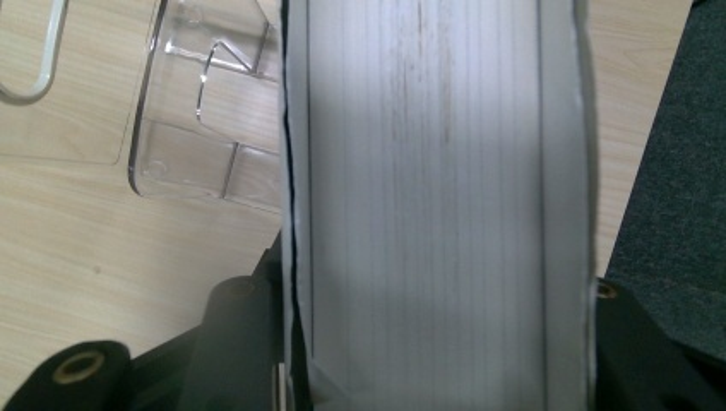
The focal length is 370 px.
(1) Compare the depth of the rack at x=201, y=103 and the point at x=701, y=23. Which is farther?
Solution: The point at x=701, y=23
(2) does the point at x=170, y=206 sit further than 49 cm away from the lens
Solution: No
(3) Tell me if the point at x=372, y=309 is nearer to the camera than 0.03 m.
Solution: No
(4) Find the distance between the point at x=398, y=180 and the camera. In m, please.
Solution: 0.063 m
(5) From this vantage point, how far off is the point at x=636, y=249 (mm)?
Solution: 957 mm
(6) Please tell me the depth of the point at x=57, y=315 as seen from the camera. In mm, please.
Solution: 309 mm
